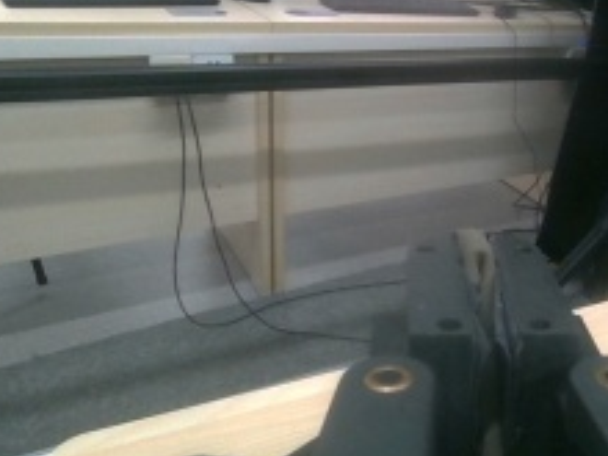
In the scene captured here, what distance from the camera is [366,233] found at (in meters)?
1.989

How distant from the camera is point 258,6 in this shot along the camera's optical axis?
1476 millimetres

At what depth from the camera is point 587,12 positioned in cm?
178.9

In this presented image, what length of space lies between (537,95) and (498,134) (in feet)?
0.542

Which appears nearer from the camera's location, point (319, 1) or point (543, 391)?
point (543, 391)

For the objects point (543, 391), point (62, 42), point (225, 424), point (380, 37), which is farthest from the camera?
point (380, 37)

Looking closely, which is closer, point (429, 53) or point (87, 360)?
point (429, 53)

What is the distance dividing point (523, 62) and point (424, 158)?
526 millimetres

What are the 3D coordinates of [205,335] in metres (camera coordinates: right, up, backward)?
(-0.233, -0.267, -1.535)

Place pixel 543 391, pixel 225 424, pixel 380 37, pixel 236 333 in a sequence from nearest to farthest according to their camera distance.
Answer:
pixel 543 391
pixel 225 424
pixel 380 37
pixel 236 333

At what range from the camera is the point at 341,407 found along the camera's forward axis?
0.067m

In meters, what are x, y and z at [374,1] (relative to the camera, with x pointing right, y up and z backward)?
(0.192, 0.602, -1.603)

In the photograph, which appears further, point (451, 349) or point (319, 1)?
point (319, 1)

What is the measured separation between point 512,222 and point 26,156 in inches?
59.85

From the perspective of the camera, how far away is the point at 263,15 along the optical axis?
4.619 ft

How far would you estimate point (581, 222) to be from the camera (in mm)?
1595

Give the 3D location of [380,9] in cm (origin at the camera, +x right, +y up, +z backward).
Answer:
(19.9, 56.0, -154.4)

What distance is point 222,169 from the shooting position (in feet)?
4.816

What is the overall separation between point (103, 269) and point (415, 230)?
958mm

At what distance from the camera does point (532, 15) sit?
1690mm

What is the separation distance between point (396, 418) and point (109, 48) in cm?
128.2

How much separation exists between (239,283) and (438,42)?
837mm

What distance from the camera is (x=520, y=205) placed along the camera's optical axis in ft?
7.193
